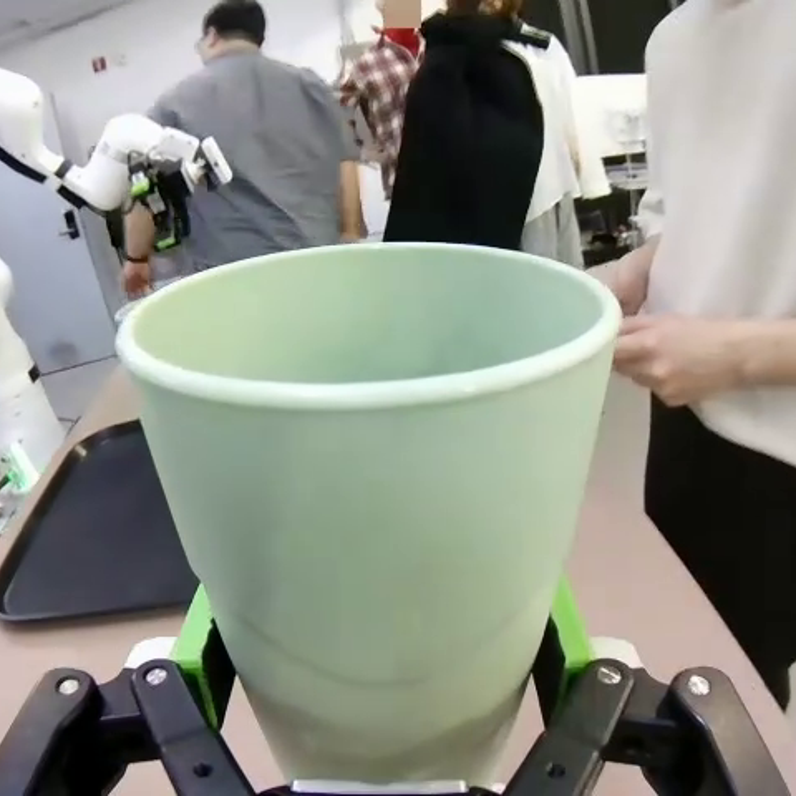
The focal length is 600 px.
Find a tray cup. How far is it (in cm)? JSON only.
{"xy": [372, 415], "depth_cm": 6.2}
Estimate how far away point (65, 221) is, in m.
3.57
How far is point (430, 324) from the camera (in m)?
0.13
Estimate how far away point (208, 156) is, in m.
0.89
